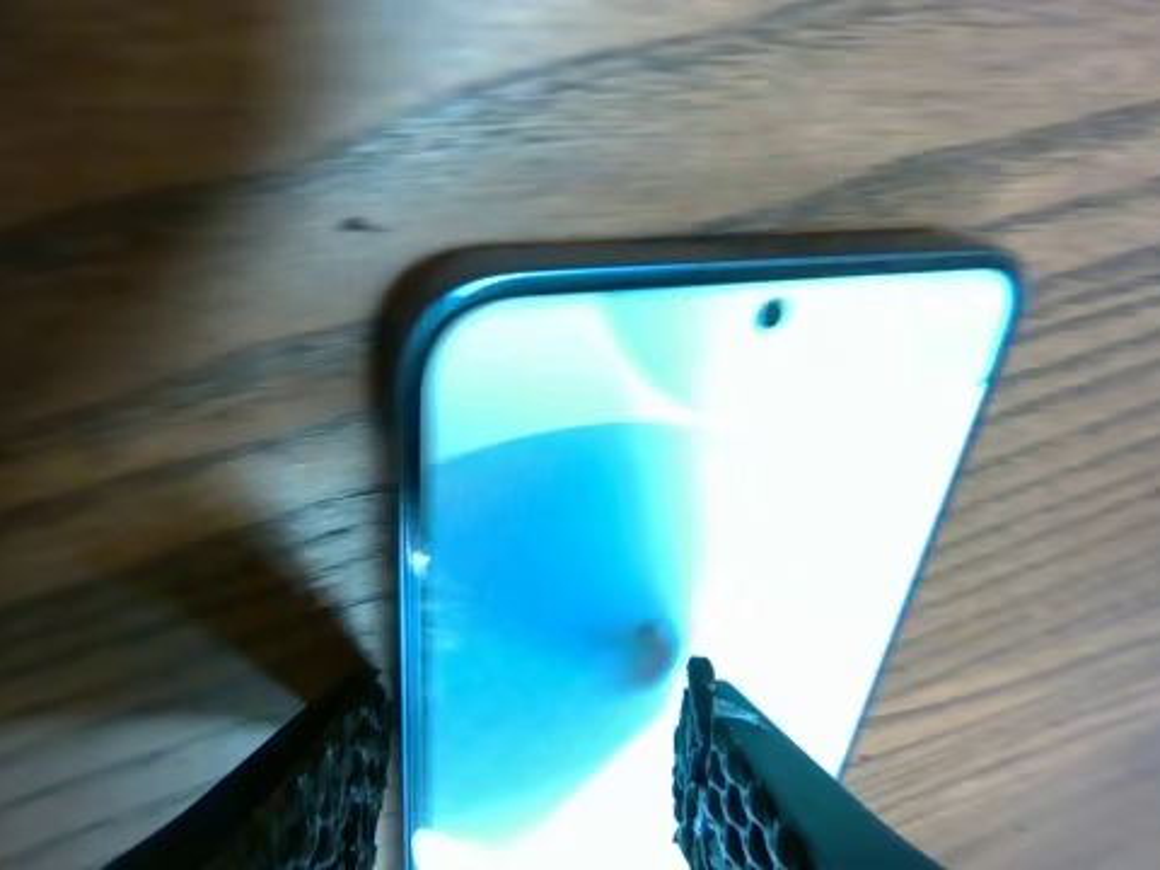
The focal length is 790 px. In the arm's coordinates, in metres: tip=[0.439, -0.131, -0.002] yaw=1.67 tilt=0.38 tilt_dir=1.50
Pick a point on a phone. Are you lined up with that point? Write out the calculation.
Phone: at (689, 402)
Going straight down, the gripper lands at: (518, 690)
Gap right in the picture ≈ 0.020 m
Gap up in the picture ≈ 0.037 m
Picture right, in the arm's axes = (cos(yaw), sin(yaw)) = (cos(1.67), sin(1.67)) = (-0.099, 0.995)
Picture up, in the arm's axes = (-sin(yaw), cos(yaw)) = (-0.995, -0.099)
Move = gap right · picture right + gap up · picture up = 0.020 · (-0.099, 0.995) + 0.037 · (-0.995, -0.099) = (-0.039, 0.016) m
New position = tip + move = (0.439, -0.131) + (-0.039, 0.016) = (0.400, -0.115) m
Length of the move = √((-0.039)² + 0.016²) = 0.042 m
Lined up (within 0.02 m)? 0.042 ≥ 0.02, so no
